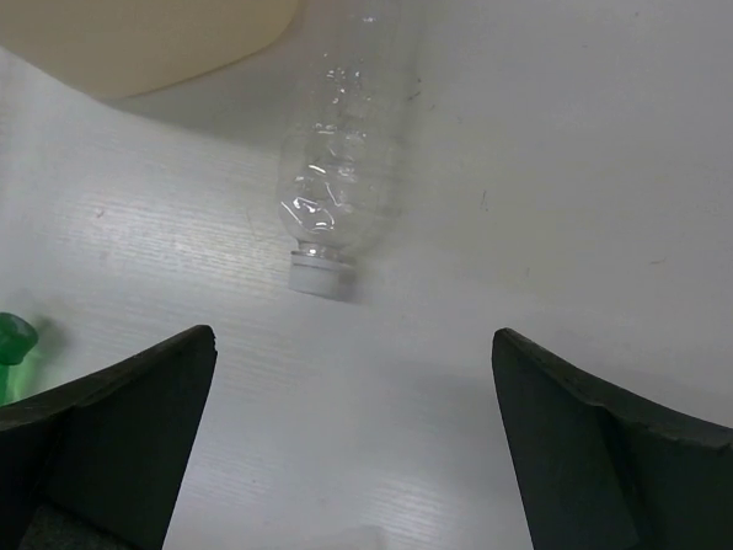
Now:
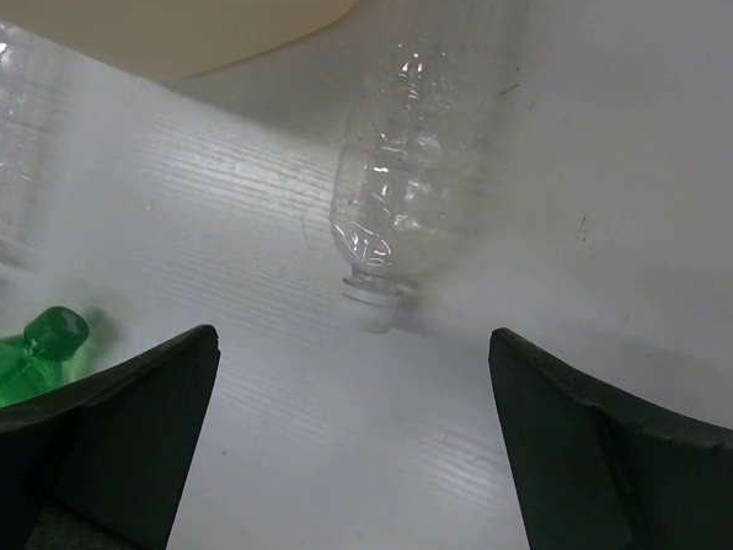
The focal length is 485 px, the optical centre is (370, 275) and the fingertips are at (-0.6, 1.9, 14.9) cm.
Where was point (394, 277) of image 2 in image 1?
[336, 246]
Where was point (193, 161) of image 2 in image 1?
[140, 171]
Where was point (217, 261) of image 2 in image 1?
[167, 259]
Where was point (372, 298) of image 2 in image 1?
[319, 263]
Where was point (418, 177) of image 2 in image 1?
[350, 157]
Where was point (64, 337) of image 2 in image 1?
[15, 339]
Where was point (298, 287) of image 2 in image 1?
[247, 272]
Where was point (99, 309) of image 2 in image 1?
[45, 316]
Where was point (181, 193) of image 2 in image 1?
[129, 200]
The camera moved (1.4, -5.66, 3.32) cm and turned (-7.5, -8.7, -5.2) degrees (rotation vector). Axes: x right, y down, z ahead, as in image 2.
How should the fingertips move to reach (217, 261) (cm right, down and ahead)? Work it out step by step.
Match in image 1: (167, 259)
Lens distortion: small
Without the rotation = (167, 259) rotated by (7.5, 8.7, 5.2) degrees = (252, 183)
Shift in y = 183 - 261 = -78 px
Pixels from centre = 183 - 275 = -92 px
Depth = (focal length * move down - pixels from centre * move ahead) / shift = (485 * (-5.66) - (-92) * 3.32) / (-78) = (-2745.1 - (-305.44)) / (-78) = -2439.66 / (-78) = 31.3 cm
Right of the camera = (x - centre x) * depth / focal length = (217 - 370) * 31.3 / 485 = -9.9 cm
Down from the camera = (y - centre y) * depth / focal length = (261 - 275) * 31.3 / 485 = -0.9 cm
Offset = (right, down, depth) - fingertips = (-9.9, -0.9, 31.3) - (-0.6, 1.9, 14.9) = (-9.3, -2.8, 16.4) cm
Would closing now pinch that exact spot? no
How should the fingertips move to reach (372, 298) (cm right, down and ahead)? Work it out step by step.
Match in image 1: (319, 263)
Lens distortion: small
Without the rotation = (319, 263) rotated by (7.5, 8.7, 5.2) degrees = (397, 198)
Shift in y = 198 - 298 = -100 px
Pixels from centre = 198 - 275 = -77 px
Depth = (focal length * move down - pixels from centre * move ahead) / shift = (485 * (-5.66) - (-77) * 3.32) / (-100) = (-2745.1 - (-255.64)) / (-100) = -2489.46 / (-100) = 24.9 cm
Right of the camera = (x - centre x) * depth / focal length = (372 - 370) * 24.9 / 485 = 0.1 cm
Down from the camera = (y - centre y) * depth / focal length = (298 - 275) * 24.9 / 485 = 1.2 cm
Offset = (right, down, depth) - fingertips = (0.1, 1.2, 24.9) - (-0.6, 1.9, 14.9) = (0.7, -0.7, 10.0) cm
Would closing now pinch that exact spot? no
